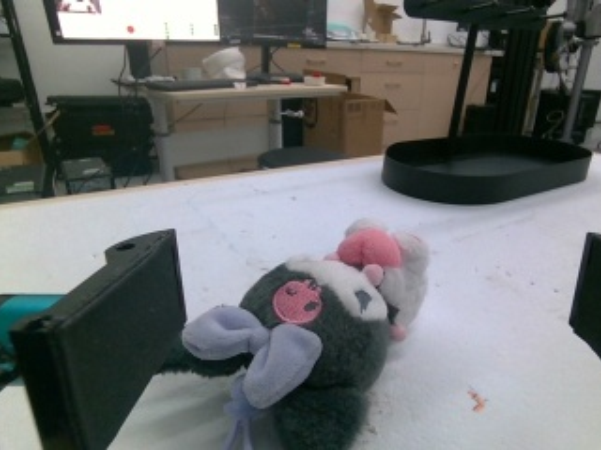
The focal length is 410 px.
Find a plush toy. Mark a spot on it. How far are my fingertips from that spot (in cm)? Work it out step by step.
Where the fingertips would meet: at (371, 252), depth ≈ 11.4 cm
Plush toy: at (305, 332), depth ≈ 14.0 cm
Ahead = object depth − fingertip depth = 14.0 − 11.4 = 2.6 cm
Right of the fingertips ≈ -2.0 cm
Down from the fingertips ≈ 2.9 cm
Straight-line distance = √(ahead² + right² + down²) = √(2.6² + (-2.0)² + 2.9²) = 4.4 cm
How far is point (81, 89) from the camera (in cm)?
265.7
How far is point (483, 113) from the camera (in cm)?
293.6
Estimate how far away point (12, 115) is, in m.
2.422
